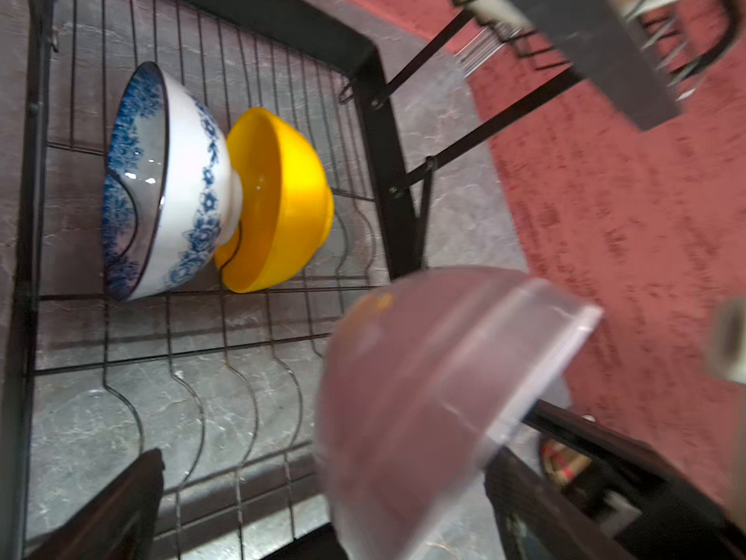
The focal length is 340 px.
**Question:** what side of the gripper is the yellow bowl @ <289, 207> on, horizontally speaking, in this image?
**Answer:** Left.

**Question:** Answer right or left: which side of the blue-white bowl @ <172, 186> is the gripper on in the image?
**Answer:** Right.

